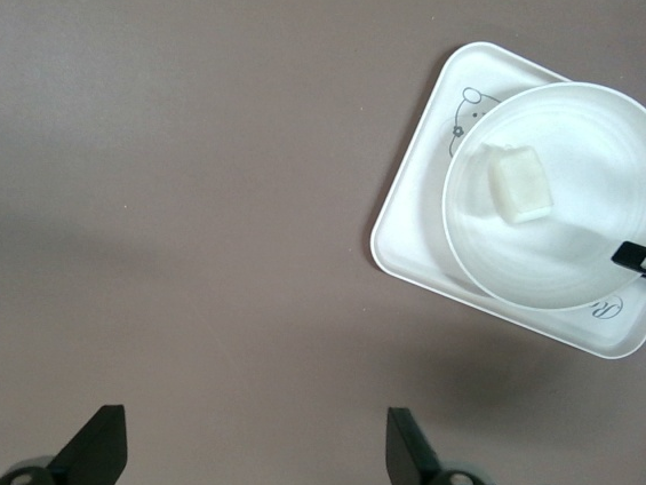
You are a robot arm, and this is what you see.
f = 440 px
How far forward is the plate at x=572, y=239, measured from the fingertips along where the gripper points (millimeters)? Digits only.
273
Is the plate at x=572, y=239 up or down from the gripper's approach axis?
up
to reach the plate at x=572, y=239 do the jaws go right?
Yes
